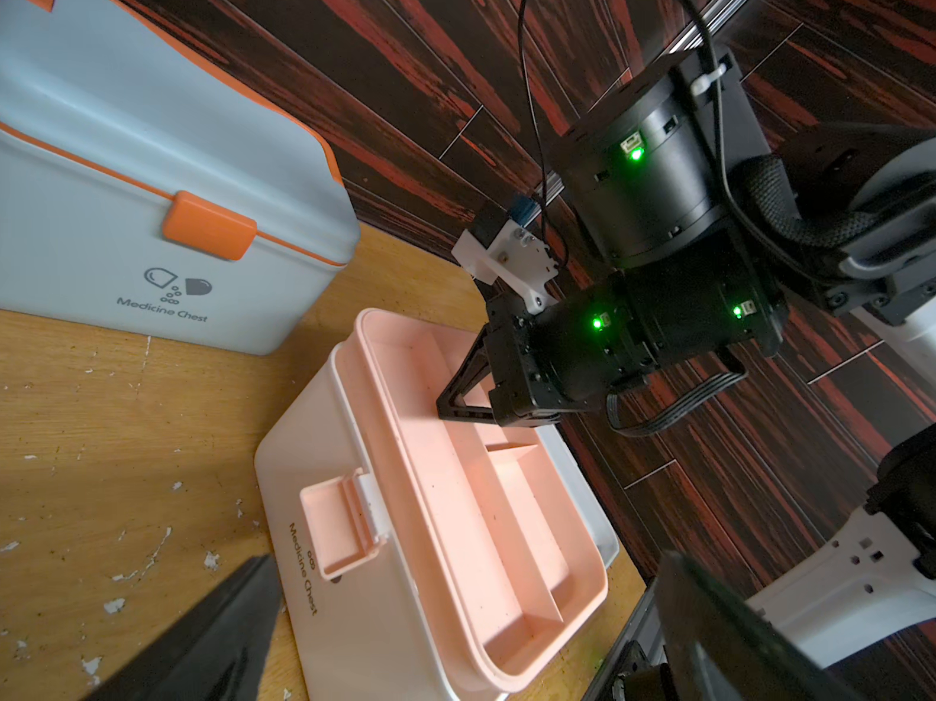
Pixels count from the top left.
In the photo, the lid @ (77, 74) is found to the left of the gripper.
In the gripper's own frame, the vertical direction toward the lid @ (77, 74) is up.
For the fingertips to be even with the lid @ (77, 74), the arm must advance 0.177 meters.
